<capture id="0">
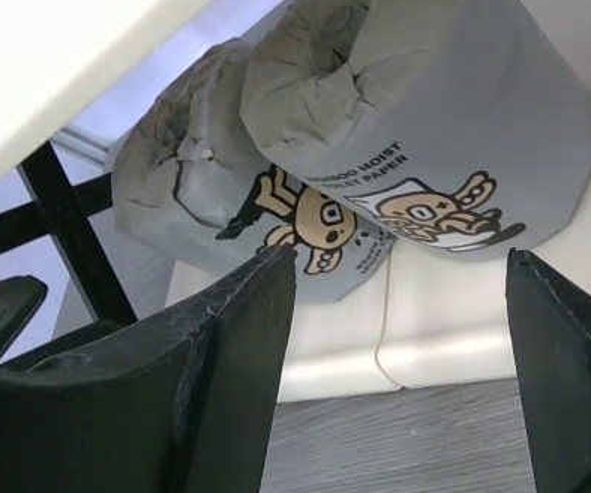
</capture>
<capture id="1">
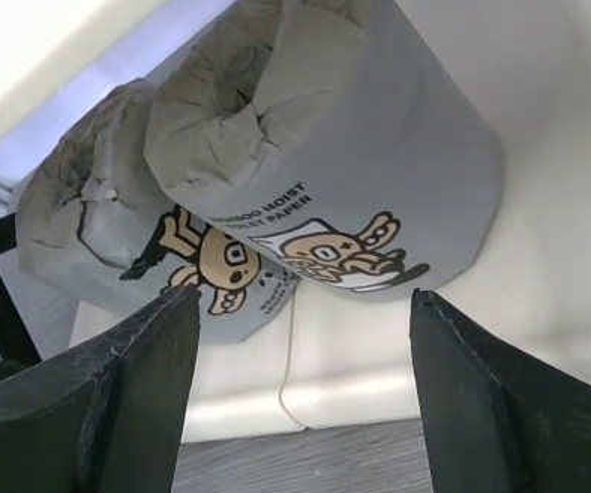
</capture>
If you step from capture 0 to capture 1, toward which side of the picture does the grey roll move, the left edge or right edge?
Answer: left edge
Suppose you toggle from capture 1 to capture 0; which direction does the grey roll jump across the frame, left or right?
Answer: right
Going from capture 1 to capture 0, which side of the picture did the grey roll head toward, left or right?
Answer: right
